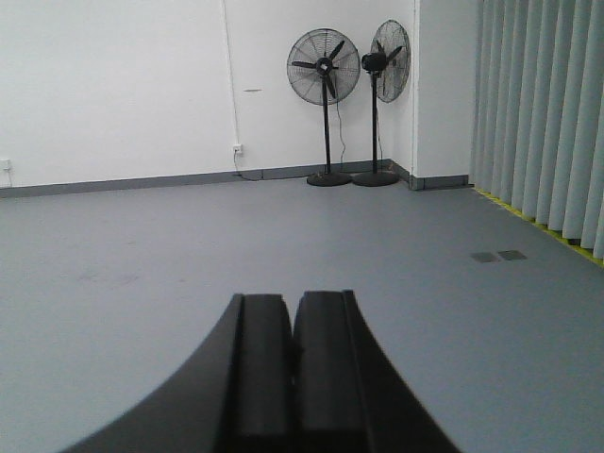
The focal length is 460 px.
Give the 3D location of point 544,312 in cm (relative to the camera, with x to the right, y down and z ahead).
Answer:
(99.1, 42.4, 184.1)

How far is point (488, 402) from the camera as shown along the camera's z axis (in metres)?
1.392

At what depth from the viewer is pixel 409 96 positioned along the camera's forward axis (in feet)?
11.631

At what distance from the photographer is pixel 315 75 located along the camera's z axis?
395.7 cm

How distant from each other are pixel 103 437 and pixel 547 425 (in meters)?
1.525

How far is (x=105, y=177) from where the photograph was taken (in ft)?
13.795

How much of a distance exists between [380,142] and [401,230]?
155.5 centimetres

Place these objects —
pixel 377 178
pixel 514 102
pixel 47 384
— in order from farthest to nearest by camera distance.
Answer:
pixel 377 178, pixel 514 102, pixel 47 384

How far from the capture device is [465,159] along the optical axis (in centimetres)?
349.2

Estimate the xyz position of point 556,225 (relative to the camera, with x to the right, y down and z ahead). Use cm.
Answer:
(141.0, 11.0, 249.8)

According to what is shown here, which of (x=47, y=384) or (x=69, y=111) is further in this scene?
(x=69, y=111)

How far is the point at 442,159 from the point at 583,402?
2335mm

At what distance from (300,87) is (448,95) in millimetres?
1235

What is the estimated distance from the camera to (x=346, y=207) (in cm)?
329.0

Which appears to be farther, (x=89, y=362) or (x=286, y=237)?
(x=286, y=237)

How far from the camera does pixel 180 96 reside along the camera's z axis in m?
4.033

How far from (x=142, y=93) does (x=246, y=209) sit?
1502mm

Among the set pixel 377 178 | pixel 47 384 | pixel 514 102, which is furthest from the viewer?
pixel 377 178

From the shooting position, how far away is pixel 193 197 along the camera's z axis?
12.416 feet

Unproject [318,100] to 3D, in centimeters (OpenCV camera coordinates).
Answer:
(24.7, -88.8, 400.8)

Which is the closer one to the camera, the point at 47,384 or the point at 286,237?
the point at 47,384

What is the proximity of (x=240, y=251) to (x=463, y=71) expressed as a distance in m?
2.036

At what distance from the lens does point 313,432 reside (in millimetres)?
81
